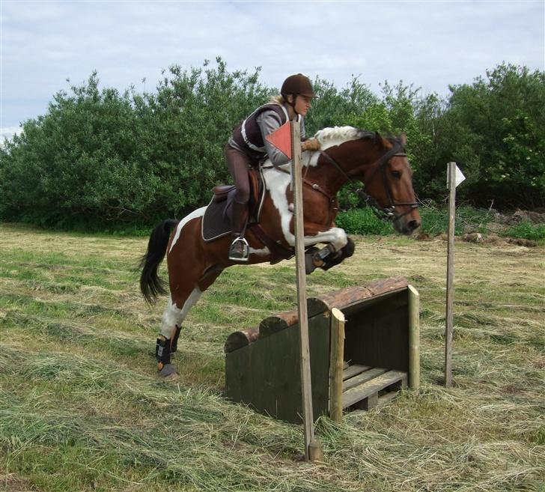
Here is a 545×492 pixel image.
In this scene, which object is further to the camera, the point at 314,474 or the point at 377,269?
the point at 377,269

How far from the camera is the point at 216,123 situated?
19828 millimetres

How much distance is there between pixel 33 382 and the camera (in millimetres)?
4395

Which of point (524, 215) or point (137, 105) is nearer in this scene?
point (524, 215)

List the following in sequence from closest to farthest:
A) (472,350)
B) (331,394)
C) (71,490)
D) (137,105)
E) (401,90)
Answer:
1. (71,490)
2. (331,394)
3. (472,350)
4. (137,105)
5. (401,90)

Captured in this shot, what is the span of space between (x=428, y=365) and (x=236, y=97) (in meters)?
17.0

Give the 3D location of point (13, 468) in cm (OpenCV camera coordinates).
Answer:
(-133, 114, 299)

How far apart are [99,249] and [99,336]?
9.51 meters

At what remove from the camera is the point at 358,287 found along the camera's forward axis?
408 cm

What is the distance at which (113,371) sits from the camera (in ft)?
15.4

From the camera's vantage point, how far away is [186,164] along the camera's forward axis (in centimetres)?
1928

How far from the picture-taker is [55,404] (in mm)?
3959

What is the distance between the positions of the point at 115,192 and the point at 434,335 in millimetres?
14728

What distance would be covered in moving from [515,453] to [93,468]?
90.1 inches

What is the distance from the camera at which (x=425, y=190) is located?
20984mm

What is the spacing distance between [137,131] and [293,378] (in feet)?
56.6

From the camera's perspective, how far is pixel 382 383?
4207mm

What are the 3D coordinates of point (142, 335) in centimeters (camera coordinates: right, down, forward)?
(-137, 94, 618)

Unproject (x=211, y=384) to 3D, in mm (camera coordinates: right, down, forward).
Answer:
(-487, 1105, 4664)

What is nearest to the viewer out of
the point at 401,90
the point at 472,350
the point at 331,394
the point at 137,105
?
the point at 331,394

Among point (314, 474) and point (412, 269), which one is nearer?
point (314, 474)

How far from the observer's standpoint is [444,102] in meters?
24.6

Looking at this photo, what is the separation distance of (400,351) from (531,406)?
3.30 ft
